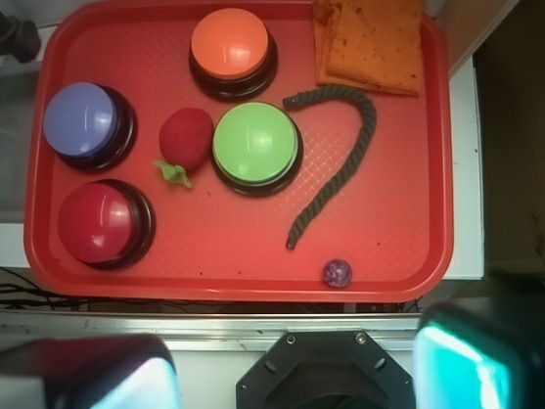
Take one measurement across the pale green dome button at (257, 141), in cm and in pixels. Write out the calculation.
Real span ≈ 8.3 cm
Edges: (257, 102), (257, 195)
Apparent span = 195 − 102 = 93 px
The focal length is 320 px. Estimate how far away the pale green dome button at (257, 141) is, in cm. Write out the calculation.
Depth = focal length × real span / apparent span = 320 × 8.3 / 93 = 28.6 cm
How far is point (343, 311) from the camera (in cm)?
30.8
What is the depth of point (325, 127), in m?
0.320
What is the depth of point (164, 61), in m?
0.322
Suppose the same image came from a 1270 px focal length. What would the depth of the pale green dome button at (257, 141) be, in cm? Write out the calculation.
Depth = focal length × real span / apparent span = 1270 × 8.3 / 93 = 113.3 cm
